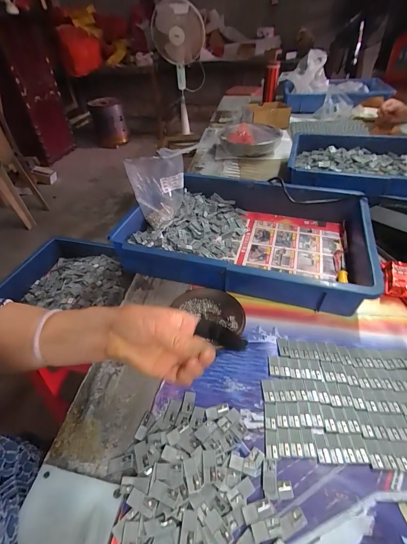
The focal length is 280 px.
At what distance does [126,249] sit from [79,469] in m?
0.294

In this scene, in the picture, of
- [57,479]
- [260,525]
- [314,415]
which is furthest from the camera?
[314,415]

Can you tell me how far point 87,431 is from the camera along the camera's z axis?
1.074 ft

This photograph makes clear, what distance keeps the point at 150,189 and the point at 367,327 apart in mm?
448

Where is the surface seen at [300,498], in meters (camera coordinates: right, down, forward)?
(0.096, 0.223, 0.276)

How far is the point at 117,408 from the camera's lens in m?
0.346

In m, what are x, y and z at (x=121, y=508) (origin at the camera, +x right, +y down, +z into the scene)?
(-0.079, 0.228, 0.270)

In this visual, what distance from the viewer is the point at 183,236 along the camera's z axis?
543 millimetres

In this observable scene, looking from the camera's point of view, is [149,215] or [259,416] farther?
[149,215]

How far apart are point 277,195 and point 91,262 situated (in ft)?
1.626

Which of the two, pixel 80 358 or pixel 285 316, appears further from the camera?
pixel 285 316

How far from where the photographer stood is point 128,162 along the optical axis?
51.9 centimetres

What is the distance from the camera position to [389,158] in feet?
2.594

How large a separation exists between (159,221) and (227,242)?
147 mm

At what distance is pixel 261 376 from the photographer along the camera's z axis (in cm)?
37.2

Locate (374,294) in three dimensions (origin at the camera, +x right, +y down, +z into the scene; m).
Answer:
(0.230, 0.030, 0.376)

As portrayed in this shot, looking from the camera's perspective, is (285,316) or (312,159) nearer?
(285,316)

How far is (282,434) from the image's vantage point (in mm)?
318

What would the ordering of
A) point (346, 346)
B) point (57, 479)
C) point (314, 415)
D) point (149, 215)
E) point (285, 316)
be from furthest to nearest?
1. point (149, 215)
2. point (285, 316)
3. point (346, 346)
4. point (314, 415)
5. point (57, 479)

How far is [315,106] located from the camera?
1227 mm

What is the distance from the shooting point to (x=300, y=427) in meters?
0.322

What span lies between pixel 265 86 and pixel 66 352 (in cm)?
122.8

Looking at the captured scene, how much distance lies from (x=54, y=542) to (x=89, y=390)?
143mm
